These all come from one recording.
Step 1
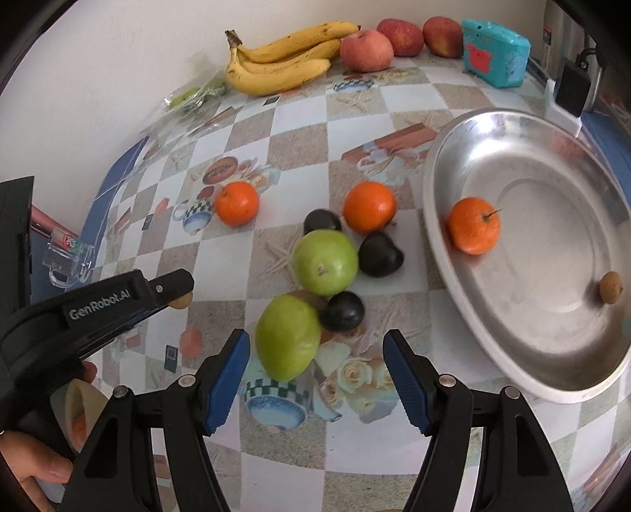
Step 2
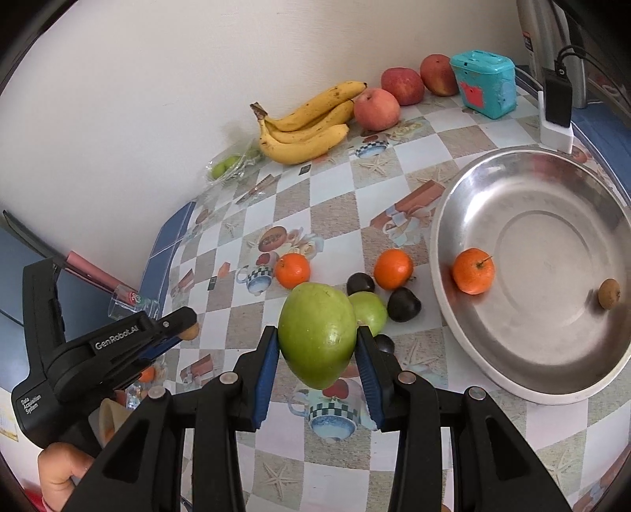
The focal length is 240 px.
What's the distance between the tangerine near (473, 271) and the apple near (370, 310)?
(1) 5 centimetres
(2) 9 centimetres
(2)
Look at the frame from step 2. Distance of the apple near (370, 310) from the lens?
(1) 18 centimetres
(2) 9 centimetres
(1)
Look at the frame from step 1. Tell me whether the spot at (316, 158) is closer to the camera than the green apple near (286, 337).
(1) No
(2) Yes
(1)
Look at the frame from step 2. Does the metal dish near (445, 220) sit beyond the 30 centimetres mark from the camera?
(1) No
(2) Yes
(1)
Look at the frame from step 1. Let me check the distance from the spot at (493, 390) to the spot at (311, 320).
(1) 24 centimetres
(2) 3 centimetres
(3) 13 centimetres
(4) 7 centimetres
(3)
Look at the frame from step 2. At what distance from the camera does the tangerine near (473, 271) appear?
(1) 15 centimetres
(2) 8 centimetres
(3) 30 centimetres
(1)
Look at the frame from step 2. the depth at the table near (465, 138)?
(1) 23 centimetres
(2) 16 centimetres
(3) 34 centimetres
(1)
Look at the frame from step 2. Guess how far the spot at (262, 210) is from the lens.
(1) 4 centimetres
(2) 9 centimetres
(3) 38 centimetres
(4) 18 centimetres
(3)
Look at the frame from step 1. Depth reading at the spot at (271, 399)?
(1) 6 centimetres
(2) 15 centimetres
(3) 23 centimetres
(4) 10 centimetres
(2)
